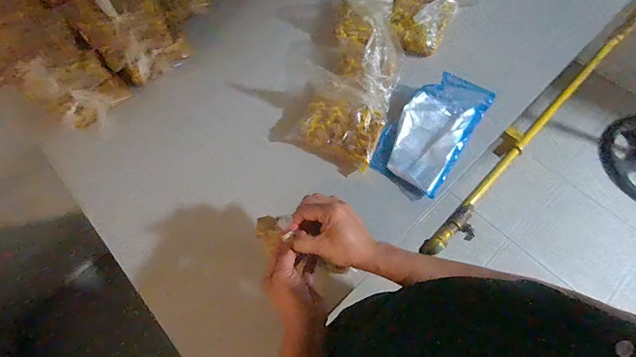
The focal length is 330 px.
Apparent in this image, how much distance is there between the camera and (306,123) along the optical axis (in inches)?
24.96

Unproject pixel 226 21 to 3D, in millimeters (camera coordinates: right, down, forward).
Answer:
(-260, -449, 949)

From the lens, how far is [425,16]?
701 mm

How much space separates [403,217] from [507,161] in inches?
13.95

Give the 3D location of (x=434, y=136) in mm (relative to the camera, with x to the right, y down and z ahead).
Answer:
(221, -80, 628)

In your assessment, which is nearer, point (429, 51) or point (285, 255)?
point (285, 255)

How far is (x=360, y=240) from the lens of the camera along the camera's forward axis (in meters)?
0.414

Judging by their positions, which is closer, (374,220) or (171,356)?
(171,356)

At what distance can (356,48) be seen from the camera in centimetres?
71.5

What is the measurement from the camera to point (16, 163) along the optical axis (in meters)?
1.077

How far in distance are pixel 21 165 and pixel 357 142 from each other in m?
1.144

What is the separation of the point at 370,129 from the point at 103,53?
514mm

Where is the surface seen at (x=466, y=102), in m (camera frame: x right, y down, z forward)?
(0.284, -0.146, 0.638)

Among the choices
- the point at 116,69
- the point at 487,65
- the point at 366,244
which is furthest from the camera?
the point at 487,65

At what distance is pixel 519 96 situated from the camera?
31.74 inches

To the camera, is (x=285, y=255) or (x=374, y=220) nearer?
(x=285, y=255)

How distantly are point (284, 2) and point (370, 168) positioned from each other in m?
0.596

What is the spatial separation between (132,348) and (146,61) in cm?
51.4

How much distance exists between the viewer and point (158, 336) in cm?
50.8

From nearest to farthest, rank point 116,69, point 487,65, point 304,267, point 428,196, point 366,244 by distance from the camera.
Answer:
1. point 366,244
2. point 304,267
3. point 428,196
4. point 116,69
5. point 487,65

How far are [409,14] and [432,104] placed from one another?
0.238 m

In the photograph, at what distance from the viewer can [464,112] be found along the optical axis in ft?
2.099

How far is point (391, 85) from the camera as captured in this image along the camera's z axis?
2.121 feet
